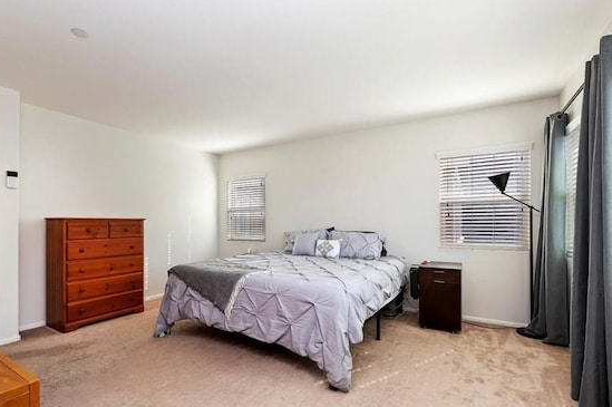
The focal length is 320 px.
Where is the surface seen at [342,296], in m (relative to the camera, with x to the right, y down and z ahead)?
(0.27, 0.68, 2.34)

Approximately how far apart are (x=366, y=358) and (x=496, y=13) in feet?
8.81

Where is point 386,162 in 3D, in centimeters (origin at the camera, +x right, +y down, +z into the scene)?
(107, -55, 442)

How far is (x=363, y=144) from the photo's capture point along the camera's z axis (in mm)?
4604

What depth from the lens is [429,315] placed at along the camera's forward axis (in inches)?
137

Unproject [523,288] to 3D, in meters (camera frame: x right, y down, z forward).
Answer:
(2.38, 0.94, 3.61)

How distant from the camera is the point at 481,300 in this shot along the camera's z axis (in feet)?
12.4

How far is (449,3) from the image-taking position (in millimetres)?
2044

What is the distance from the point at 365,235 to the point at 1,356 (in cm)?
363

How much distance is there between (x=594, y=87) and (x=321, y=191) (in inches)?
128

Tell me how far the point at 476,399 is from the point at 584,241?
1.26m

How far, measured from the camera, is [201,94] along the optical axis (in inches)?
129

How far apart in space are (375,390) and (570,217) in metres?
2.54

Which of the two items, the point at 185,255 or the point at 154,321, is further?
the point at 185,255

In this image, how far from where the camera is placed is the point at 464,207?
3.93 m

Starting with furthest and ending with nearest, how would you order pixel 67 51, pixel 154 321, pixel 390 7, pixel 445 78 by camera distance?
pixel 154 321 → pixel 445 78 → pixel 67 51 → pixel 390 7

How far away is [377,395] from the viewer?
2.15 meters

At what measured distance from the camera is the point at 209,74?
2857 mm

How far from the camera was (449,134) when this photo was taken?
13.3ft

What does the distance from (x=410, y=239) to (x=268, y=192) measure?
2.43 meters

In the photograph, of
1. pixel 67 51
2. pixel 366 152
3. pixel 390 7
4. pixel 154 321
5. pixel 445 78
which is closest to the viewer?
pixel 390 7

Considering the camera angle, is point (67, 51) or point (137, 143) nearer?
point (67, 51)

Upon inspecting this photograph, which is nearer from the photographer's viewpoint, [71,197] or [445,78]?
[445,78]
